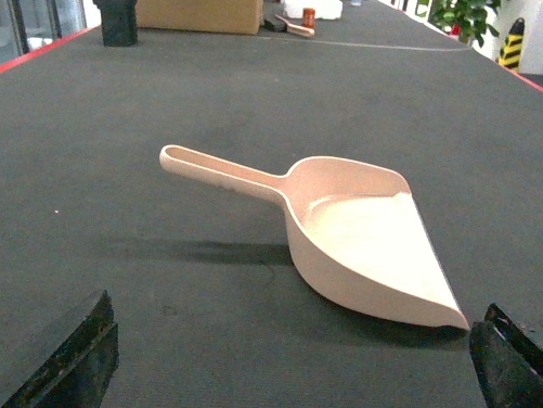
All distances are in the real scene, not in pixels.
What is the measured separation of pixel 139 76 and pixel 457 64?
864 millimetres

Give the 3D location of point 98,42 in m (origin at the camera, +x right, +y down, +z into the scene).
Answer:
(-0.565, -0.527, 1.403)

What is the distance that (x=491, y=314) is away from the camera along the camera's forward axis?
0.322 ft

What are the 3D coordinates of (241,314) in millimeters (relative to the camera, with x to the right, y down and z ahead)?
(-26, 94, 373)

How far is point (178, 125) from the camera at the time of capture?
768 mm

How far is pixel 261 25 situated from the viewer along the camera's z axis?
171.7cm

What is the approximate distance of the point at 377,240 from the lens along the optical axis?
0.462 metres

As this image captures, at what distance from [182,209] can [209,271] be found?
12.1 centimetres

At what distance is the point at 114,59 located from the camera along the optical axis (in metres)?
1.218

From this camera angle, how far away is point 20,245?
439 millimetres

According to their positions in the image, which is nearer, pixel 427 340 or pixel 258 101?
pixel 427 340

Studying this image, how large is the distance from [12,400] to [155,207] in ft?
1.509

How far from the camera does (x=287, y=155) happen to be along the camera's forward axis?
66.1 centimetres

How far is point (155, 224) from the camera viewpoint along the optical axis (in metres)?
0.486

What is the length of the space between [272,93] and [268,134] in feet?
0.790

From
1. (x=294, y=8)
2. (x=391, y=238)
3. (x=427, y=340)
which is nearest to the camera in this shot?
(x=427, y=340)

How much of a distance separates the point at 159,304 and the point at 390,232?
25.3 centimetres

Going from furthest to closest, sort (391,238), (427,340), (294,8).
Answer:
(294,8)
(391,238)
(427,340)

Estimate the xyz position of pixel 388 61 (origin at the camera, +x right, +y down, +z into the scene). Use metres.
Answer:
(0.336, -0.412, 1.248)

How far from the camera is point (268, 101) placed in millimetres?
898

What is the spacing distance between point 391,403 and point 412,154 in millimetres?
452

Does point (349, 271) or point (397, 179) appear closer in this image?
point (349, 271)

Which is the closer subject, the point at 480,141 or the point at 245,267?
the point at 245,267
